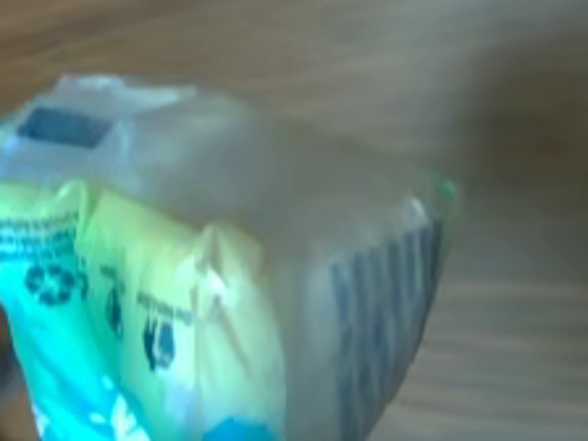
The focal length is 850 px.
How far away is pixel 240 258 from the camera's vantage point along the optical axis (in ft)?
0.218

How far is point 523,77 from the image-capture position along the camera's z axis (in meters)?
0.249

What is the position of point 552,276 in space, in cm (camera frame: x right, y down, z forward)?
(7.9, 1.7, 26.1)

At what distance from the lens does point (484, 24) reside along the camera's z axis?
25.0cm

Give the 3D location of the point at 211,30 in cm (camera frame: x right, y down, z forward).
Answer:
(-2.7, -6.3, 27.9)

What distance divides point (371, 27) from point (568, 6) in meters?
0.057

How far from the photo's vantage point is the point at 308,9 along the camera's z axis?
0.874ft

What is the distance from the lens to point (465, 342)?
27.5 centimetres

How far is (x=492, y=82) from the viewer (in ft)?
0.829

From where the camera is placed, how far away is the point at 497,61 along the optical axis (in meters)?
0.251

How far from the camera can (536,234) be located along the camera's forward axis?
25.9 cm

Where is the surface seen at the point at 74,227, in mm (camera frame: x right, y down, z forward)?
(-21, 1, 79)

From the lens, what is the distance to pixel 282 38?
0.271 metres
